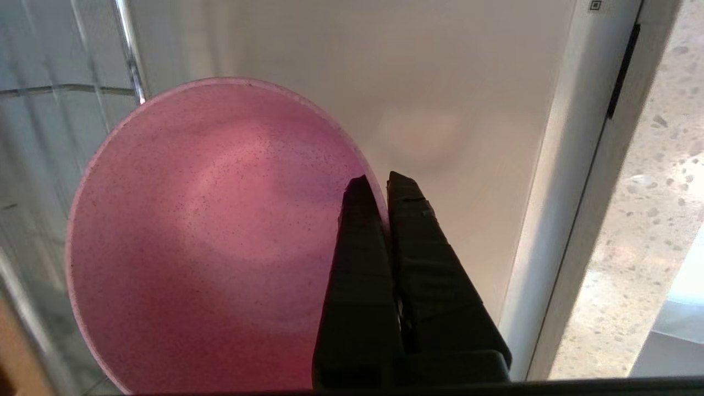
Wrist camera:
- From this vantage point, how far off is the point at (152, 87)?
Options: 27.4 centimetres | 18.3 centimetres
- 27.4 centimetres
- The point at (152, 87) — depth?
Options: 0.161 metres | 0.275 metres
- 0.275 metres
